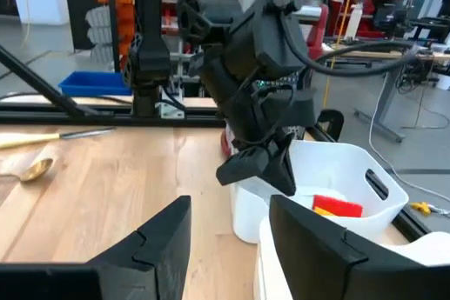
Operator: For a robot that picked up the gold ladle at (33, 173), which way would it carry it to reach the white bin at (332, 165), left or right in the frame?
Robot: Right.
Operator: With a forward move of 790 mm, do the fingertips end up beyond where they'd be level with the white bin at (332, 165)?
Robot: Yep.
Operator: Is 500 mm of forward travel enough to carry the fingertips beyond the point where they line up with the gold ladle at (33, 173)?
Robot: Yep.
